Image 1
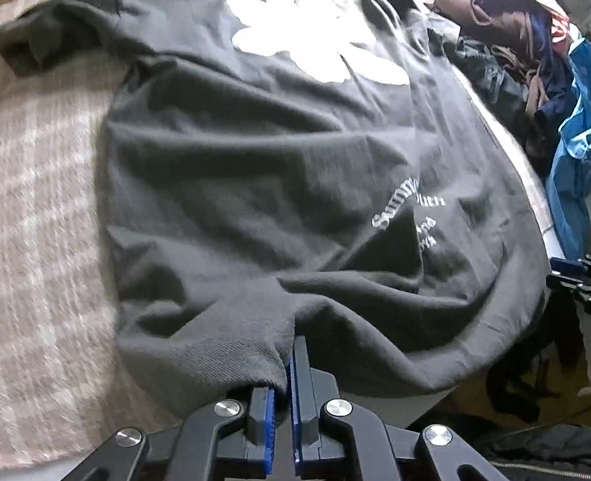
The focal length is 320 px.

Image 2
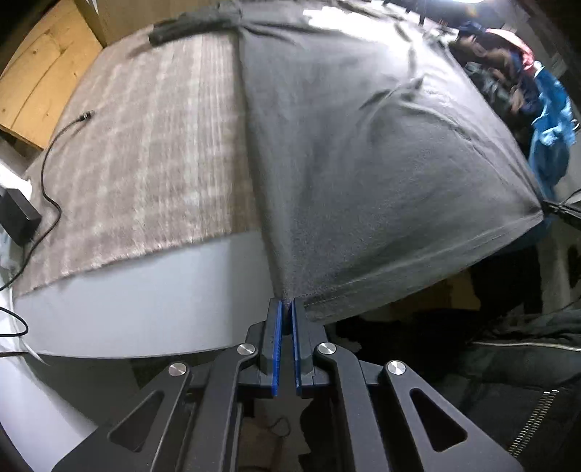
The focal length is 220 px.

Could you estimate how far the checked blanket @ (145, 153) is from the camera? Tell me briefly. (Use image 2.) 164 mm.
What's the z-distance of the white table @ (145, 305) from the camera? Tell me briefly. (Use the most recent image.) The camera is 141 mm from the white table @ (145, 305).
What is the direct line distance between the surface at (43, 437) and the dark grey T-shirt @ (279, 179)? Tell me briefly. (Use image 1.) The distance is about 225 mm.
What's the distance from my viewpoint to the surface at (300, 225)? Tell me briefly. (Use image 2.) I'd say 142 mm.
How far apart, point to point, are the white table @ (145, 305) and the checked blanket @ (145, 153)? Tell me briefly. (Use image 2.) It's about 136 mm.
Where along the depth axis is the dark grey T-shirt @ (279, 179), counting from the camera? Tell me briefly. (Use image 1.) Depth: 204 mm.
